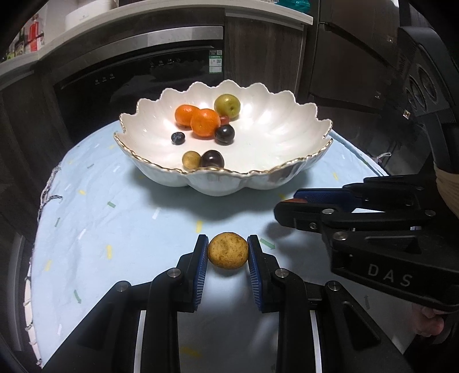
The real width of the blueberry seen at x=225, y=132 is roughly 0.029 metres.
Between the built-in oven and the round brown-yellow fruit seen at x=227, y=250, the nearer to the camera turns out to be the round brown-yellow fruit.
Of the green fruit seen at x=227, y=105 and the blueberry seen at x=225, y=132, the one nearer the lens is the blueberry.
